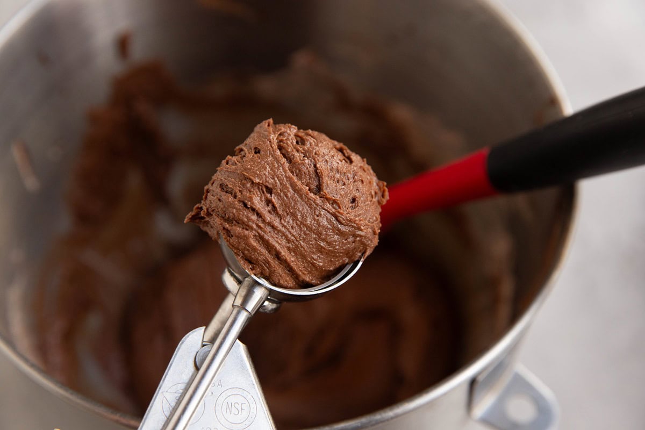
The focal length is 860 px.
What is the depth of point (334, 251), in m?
0.228
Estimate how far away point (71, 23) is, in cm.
32.2
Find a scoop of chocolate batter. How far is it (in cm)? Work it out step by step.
Pixel: (292, 206)
Edges: (205, 194), (379, 217)
Apparent size = sqrt((379 - 205)^2 + (217 - 194)^2) = 176 px
Actual size: about 4.6 cm
Depth = focal length * actual size / apparent size = 860 * 4.6 / 176 = 22.5 cm
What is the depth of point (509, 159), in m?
0.275
